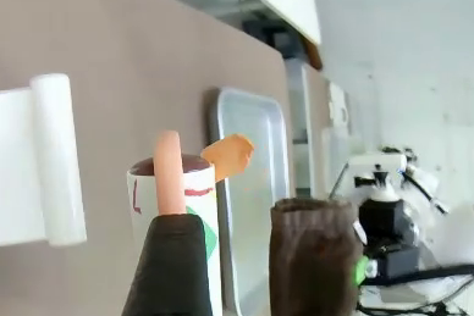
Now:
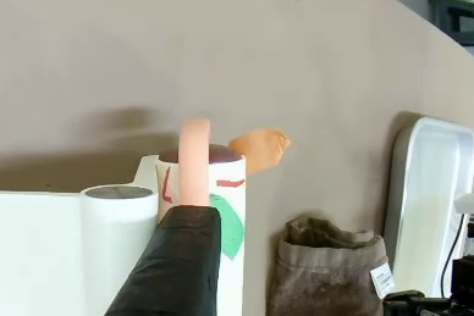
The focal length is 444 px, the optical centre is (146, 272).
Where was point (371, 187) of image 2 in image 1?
[196, 141]
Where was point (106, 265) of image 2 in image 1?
[47, 113]
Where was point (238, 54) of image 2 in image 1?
[88, 46]
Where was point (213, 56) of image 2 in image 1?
[73, 47]
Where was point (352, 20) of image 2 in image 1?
[161, 24]
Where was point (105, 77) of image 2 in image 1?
[14, 57]
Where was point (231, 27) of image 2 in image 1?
[82, 30]
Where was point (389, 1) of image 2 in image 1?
[188, 10]
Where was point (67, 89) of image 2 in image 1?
out of view
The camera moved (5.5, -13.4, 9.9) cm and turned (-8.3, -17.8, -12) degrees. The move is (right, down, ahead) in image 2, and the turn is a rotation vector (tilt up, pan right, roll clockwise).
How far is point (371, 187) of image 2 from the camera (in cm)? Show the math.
In image 1: (196, 141)
Lens distortion: too large to triangulate
Depth ~ 39.5 cm
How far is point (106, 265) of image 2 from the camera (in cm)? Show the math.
In image 1: (47, 113)
Lens distortion: too large to triangulate
Depth ~ 14.2 cm
